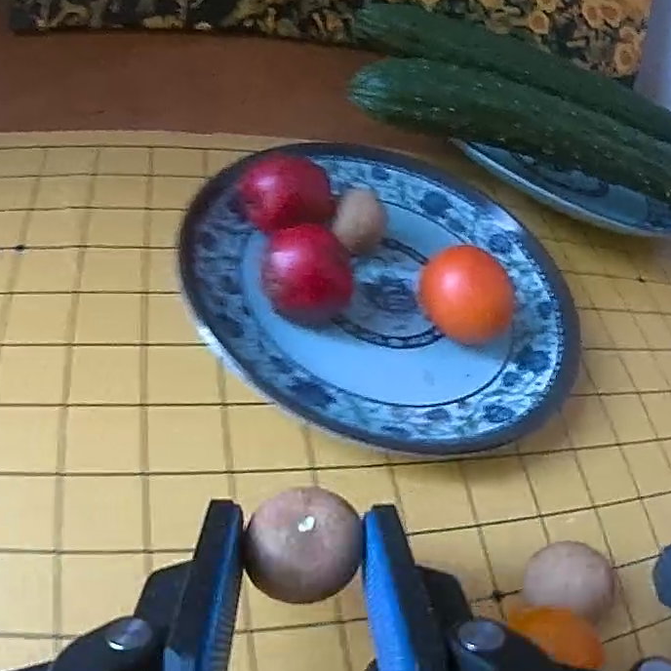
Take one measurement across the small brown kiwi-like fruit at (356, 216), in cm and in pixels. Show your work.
Physical size ≈ 2.2 cm
Edge pixels: (341, 196), (377, 244)
Size in pixels = sqrt((377 - 341)^2 + (244 - 196)^2) = 60 px
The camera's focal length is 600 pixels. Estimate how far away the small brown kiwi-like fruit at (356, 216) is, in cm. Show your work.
Distance = focal length * physical size / size in pixels = 600 * 2.2 / 60 = 22.0 cm
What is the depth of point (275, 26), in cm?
34.9
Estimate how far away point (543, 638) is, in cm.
12.1
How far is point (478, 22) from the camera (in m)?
0.370
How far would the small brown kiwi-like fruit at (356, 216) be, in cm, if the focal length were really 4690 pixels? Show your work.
Distance = focal length * physical size / size in pixels = 4690 * 2.2 / 60 = 172.0 cm
